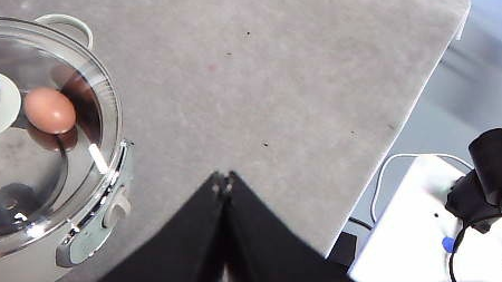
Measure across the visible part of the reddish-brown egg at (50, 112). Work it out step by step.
Physical size: about 4.8 cm
Edge pixels: (50, 87), (50, 134)
Size in pixels = 134 - 87 = 47 px
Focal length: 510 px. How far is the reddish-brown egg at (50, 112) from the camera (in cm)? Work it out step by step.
Depth = focal length * physical size / size in pixels = 510 * 4.8 / 47 = 52.1 cm
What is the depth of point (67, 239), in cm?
41.6
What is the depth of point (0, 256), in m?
0.378
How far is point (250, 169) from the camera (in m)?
0.607
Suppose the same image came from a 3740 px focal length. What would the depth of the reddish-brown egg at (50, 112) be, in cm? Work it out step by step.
Depth = focal length * physical size / size in pixels = 3740 * 4.8 / 47 = 382.0 cm
